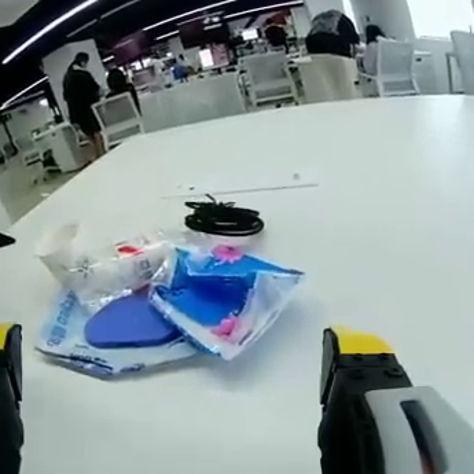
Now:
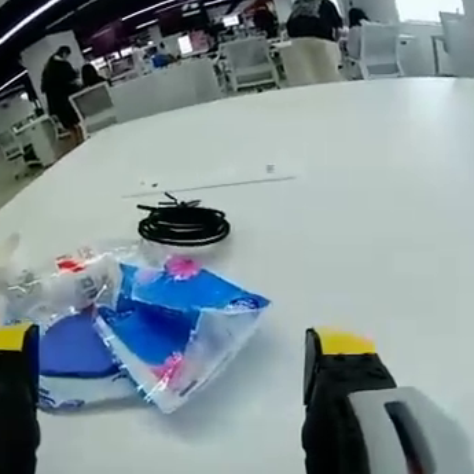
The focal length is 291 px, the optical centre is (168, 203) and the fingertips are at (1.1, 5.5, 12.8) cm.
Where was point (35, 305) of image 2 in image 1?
[91, 287]
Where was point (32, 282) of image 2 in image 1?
[92, 265]
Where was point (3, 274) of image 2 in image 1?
[60, 258]
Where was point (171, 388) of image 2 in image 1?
[230, 340]
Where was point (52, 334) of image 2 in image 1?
[108, 312]
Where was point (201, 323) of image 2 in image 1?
[257, 282]
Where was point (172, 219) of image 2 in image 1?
[214, 214]
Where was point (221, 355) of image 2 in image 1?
[270, 311]
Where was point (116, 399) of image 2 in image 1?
[174, 360]
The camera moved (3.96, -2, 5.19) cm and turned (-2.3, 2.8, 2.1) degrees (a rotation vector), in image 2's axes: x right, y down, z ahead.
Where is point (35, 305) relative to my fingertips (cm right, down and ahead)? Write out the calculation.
Match in image 1: (91, 287)
Lens distortion: too large to triangulate
Estimated depth ≈ 26.5 cm
Right of the camera ≈ -13.8 cm
Down from the camera ≈ 10.6 cm
Offset = (right, down, depth) - fingertips = (-13.8, 10.6, 26.5) - (1.1, 5.5, 12.8) = (-14.9, 5.1, 13.7) cm
Between the fingers? no
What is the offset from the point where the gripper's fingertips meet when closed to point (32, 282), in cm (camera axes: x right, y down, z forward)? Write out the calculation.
Match in image 1: (92, 265)
Lens distortion: too large to triangulate
Estimated depth ≈ 26.6 cm
Right of the camera ≈ -13.9 cm
Down from the camera ≈ 8.1 cm
Offset = (right, down, depth) - fingertips = (-13.9, 8.1, 26.6) - (1.1, 5.5, 12.8) = (-15.0, 2.6, 13.8) cm
Between the fingers? no
